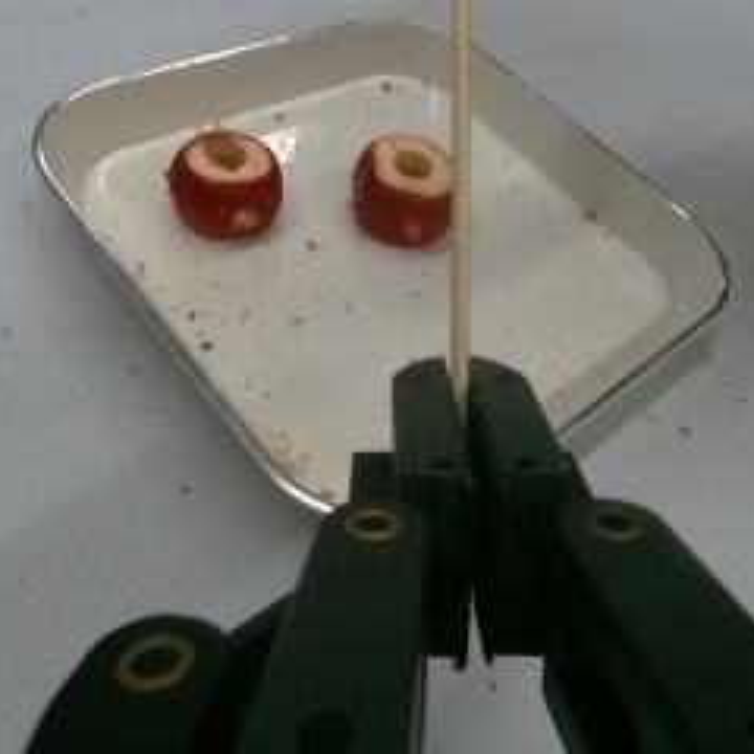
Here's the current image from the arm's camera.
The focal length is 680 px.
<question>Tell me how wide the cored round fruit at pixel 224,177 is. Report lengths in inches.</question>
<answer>1.1 inches.</answer>
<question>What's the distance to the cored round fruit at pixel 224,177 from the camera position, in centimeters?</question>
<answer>16.9 centimeters.</answer>
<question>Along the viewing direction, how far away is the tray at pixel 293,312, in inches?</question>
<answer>6.7 inches.</answer>
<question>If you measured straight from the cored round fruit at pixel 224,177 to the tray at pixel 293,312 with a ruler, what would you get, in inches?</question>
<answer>1.5 inches.</answer>
